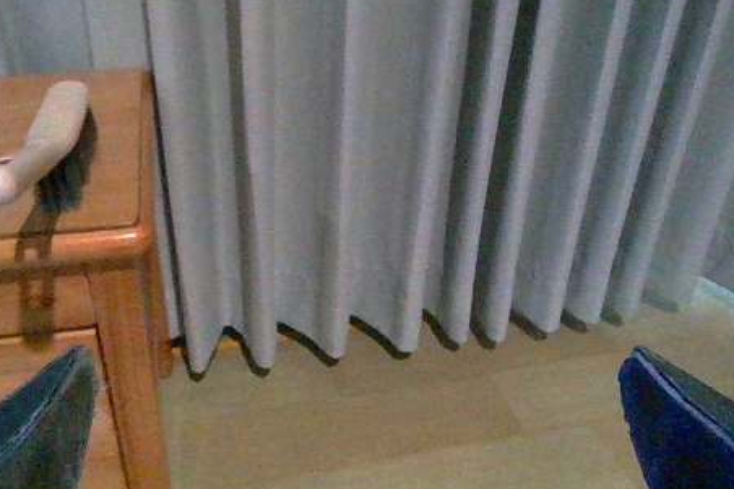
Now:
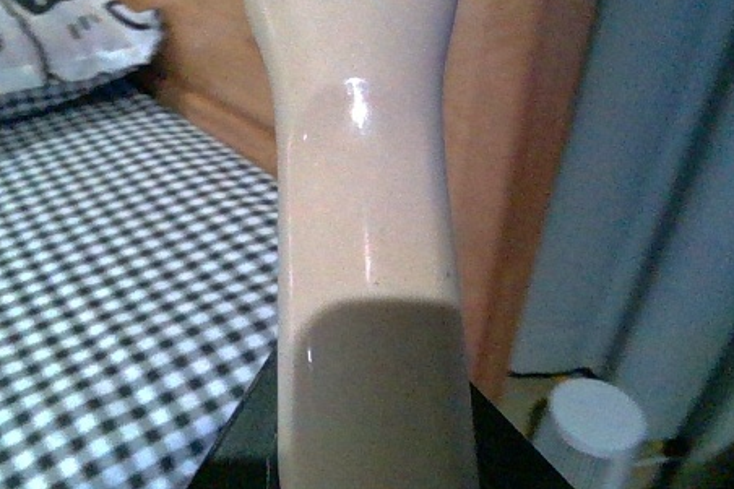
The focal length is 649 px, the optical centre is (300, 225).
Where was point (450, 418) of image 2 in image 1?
on the gripper
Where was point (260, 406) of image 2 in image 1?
on the gripper
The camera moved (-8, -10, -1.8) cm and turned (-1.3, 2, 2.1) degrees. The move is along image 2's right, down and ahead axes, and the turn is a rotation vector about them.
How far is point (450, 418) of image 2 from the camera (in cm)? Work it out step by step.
In image 1: it moves with the camera, so can't triangulate
Estimated depth ≈ 7.2 cm
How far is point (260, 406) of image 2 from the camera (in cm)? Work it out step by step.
In image 1: it moves with the camera, so can't triangulate
Estimated depth ≈ 8.3 cm
